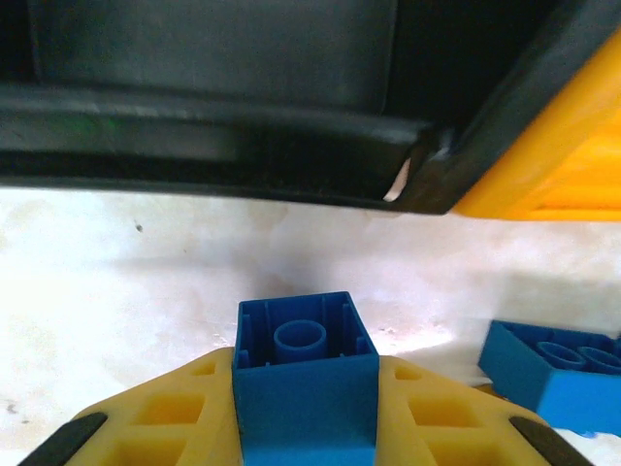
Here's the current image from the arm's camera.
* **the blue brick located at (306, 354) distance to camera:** 0.09 metres
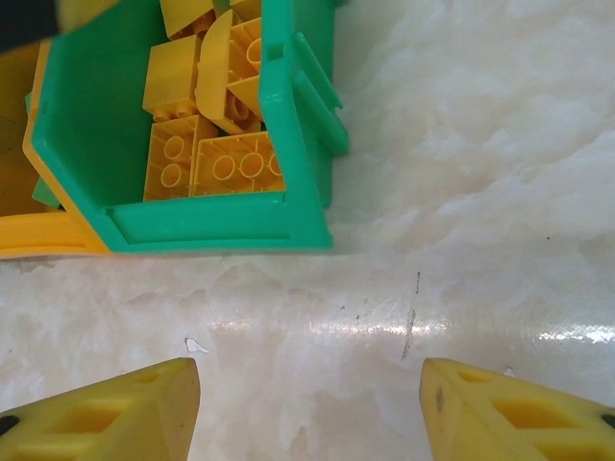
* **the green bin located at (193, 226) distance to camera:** 0.17 metres
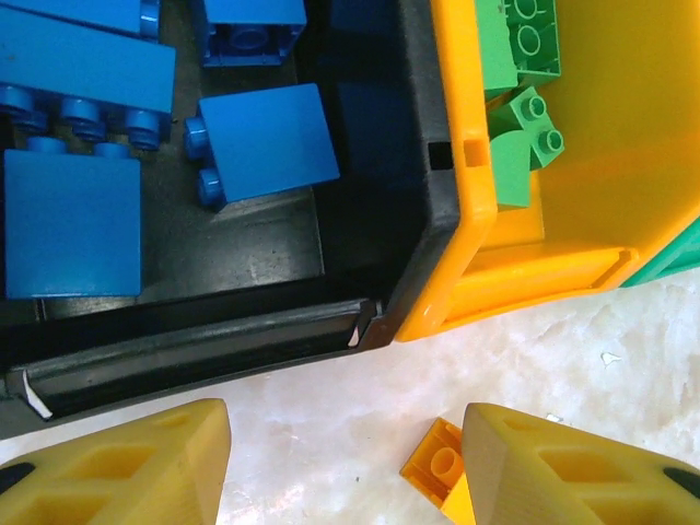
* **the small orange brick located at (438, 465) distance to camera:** 0.18 metres
